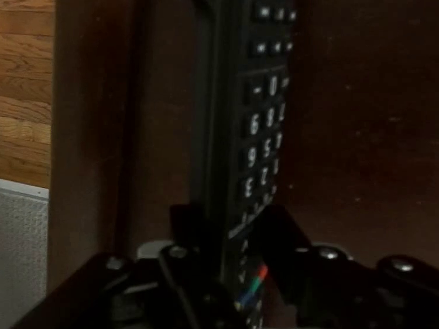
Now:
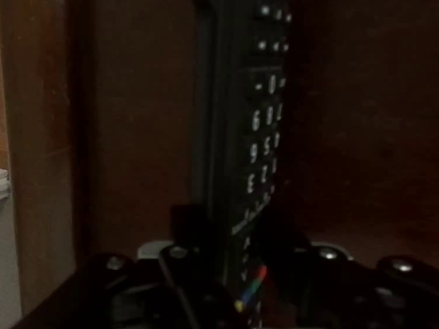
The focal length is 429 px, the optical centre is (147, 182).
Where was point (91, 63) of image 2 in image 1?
[146, 68]
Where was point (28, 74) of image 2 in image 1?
[87, 76]
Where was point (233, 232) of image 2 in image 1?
moved
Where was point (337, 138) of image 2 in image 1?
[415, 161]
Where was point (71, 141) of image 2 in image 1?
[121, 147]
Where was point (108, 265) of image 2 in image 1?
on the gripper
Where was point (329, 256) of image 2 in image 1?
on the gripper
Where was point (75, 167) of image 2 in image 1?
[121, 174]
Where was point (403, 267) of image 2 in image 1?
on the gripper
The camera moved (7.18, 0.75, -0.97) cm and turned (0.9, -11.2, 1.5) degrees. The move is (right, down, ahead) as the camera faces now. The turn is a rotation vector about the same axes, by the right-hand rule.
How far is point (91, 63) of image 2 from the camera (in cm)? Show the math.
In image 1: (146, 68)
Lens distortion: small
With the camera's turn undone = (146, 68) rotated by (-0.9, 11.2, -1.5) degrees = (228, 72)
Shift in x = 228 - 91 = 137 px
Pixels from centre = 228 - 147 = 81 px
Depth = (focal length × move right - pixels from centre × move ahead) / shift = (429 × 7.18 - 81 × (-0.97)) / 137 = (3080.22 - (-78.57)) / 137 = 3158.79 / 137 = 23.1 cm
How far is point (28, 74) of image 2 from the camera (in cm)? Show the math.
In image 1: (87, 76)
Lens distortion: small
With the camera's turn undone = (87, 76) rotated by (-0.9, 11.2, -1.5) degrees = (169, 85)
Shift in x = 169 - 28 = 141 px
Pixels from centre = 169 - 147 = 22 px
Depth = (focal length × move right - pixels from centre × move ahead) / shift = (429 × 7.18 - 22 × (-0.97)) / 141 = (3080.22 - (-21.34)) / 141 = 3101.56 / 141 = 22.0 cm
